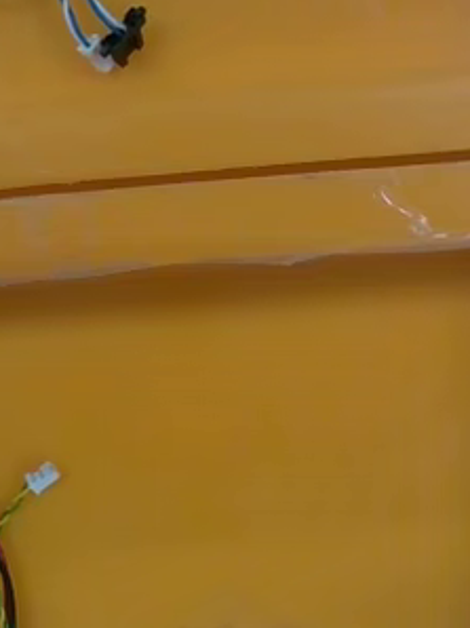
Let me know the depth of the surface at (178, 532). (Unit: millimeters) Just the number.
234
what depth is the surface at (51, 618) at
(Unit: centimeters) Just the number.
23
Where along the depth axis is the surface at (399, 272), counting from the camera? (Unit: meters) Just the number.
0.23
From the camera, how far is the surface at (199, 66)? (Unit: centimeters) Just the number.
22
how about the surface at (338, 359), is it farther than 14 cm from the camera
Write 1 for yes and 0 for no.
1
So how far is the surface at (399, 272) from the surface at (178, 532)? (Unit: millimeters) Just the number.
95
